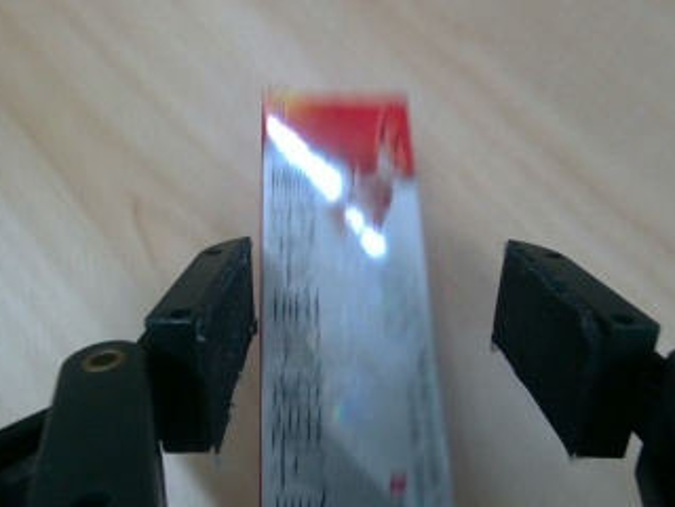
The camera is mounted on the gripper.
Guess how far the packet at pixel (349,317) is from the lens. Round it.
It's about 10 centimeters away.
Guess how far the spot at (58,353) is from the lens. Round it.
It's about 12 centimeters away.
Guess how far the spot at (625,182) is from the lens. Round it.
It's about 16 centimeters away.
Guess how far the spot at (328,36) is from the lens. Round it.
It's about 17 centimeters away.
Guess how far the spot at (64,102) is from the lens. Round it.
It's about 14 centimeters away.
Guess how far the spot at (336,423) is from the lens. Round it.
It's about 10 centimeters away.
